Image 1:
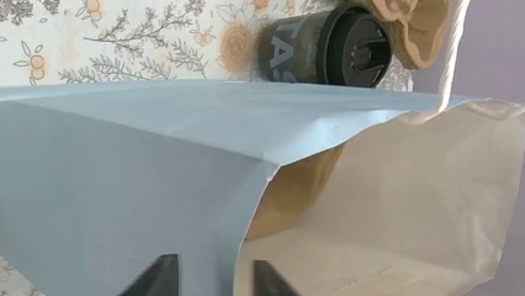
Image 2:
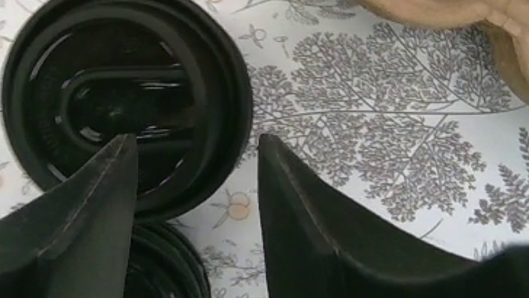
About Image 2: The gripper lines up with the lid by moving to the left.
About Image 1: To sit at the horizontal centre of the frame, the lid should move left.
